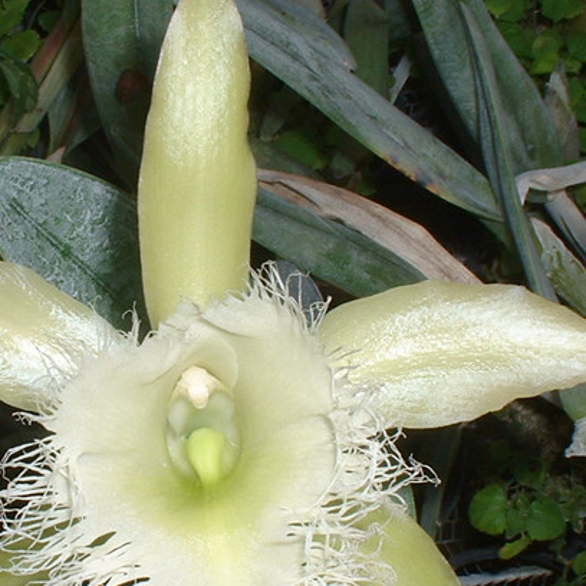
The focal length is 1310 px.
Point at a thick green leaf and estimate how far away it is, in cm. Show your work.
Pixel: (501, 158)
Opposite edges: (464, 12), (539, 293)
Size in the image = sqrt((539 - 464)^2 + (293 - 12)^2) = 291 px
Real size: about 7.5 cm
Distance from the camera = focal length * real size / size in the image = 1310 * 7.5 / 291 = 33.8 cm
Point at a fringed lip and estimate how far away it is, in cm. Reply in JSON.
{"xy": [188, 542], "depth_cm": 27.8}
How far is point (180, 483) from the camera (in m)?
0.289
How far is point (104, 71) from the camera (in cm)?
34.0
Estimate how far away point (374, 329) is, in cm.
28.6
